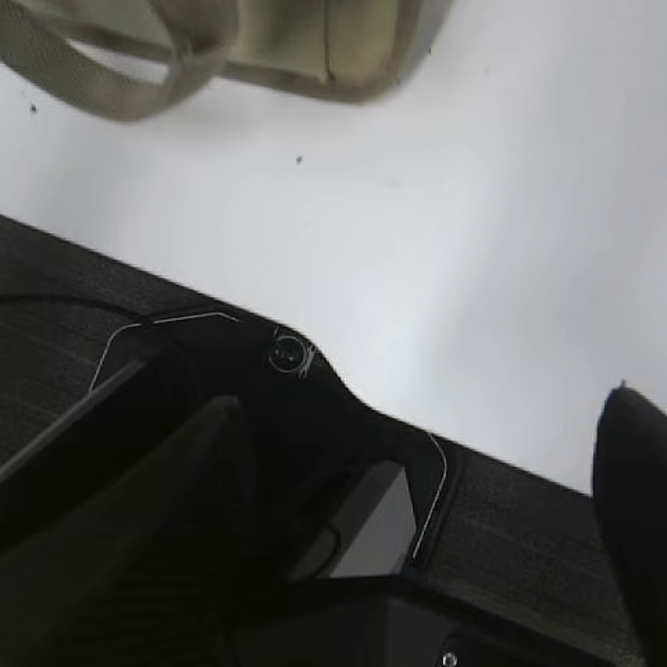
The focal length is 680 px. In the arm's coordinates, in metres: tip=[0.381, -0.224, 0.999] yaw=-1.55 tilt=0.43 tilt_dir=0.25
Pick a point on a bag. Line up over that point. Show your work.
Bag: pixel (334, 49)
Where the gripper would land: (462, 355)
Error right in the picture ~ -0.060 m
Error up in the picture ~ 0.149 m
Picture right, in the arm's axes = (cos(yaw), sin(yaw)) = (cos(-1.55), sin(-1.55)) = (0.021, -1.000)
Picture up, in the arm's axes = (-sin(yaw), cos(yaw)) = (1.000, 0.021)
Move = error right * picture right + error up * picture up = -0.060 * (0.021, -1.000) + 0.149 * (1.000, 0.021) = (0.148, 0.063) m
New position = tip + move = (0.381, -0.224) + (0.148, 0.063) = (0.529, -0.161) m
Length of the move = sqrt(0.148**2 + 0.063**2) = 0.161 m
Lined up before the move (within 0.02 m)? 0.161 >= 0.02, so no
